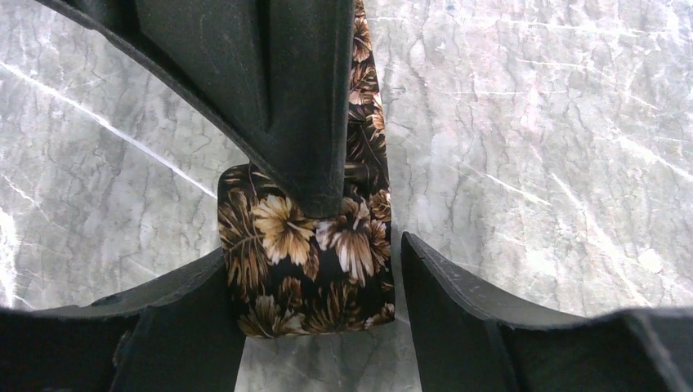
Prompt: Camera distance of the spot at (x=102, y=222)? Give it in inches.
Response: 6.1in

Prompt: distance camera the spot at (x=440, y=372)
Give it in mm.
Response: 91mm

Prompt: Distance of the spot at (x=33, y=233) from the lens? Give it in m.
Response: 0.153m

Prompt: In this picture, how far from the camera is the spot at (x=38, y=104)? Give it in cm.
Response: 16.7cm

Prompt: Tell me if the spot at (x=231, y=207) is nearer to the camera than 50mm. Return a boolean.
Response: false

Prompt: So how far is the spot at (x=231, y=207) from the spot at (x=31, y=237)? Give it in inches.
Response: 4.3in

